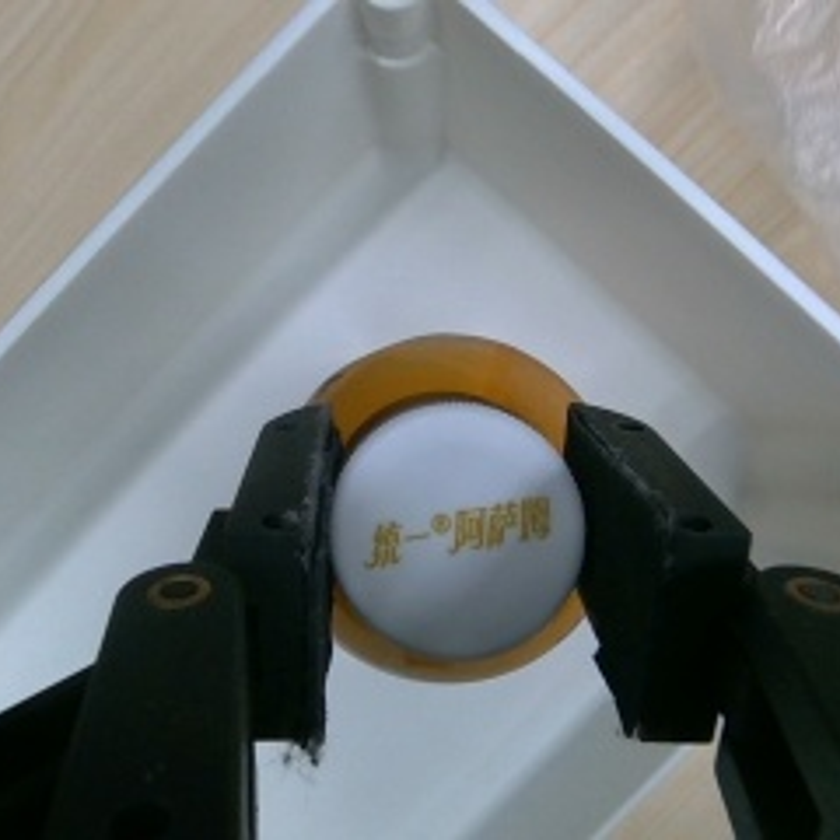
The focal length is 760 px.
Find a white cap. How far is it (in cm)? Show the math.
Pixel: (460, 519)
Edge pixels: (458, 404), (458, 659)
Span in the image = 659 - 404 = 255 px
Real span: about 3.0 cm
Distance from the camera = focal length * real span / span in the image = 760 * 3.0 / 255 = 8.9 cm
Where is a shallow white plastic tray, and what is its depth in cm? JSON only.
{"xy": [407, 190], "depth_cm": 25.5}
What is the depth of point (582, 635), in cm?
24.8
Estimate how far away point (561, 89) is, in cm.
17.3
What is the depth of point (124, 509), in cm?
26.0
